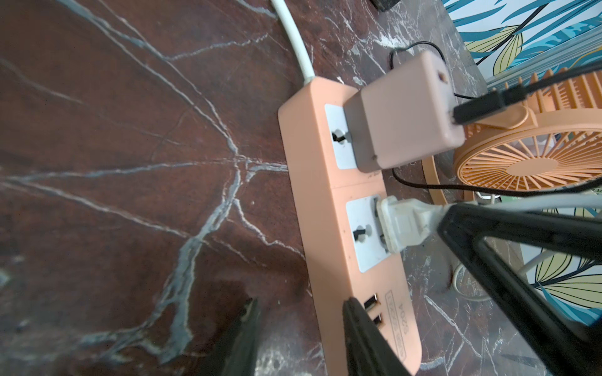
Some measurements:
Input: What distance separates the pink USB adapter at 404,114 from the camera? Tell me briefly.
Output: 95 millimeters, roughly.
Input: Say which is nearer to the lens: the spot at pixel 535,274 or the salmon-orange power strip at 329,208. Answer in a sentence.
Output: The salmon-orange power strip at 329,208 is in front.
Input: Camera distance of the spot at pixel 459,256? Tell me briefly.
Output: Somewhere near 89 millimeters.
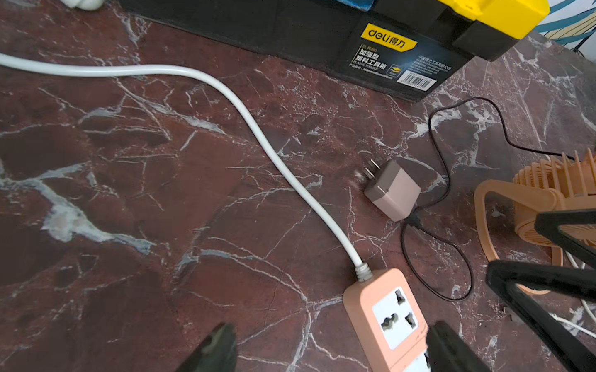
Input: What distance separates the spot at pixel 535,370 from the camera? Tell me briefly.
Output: 281 millimeters, roughly.
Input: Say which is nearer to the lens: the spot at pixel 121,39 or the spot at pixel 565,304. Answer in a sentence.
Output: The spot at pixel 121,39 is in front.
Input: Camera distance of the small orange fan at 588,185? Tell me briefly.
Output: Somewhere near 227 millimeters.
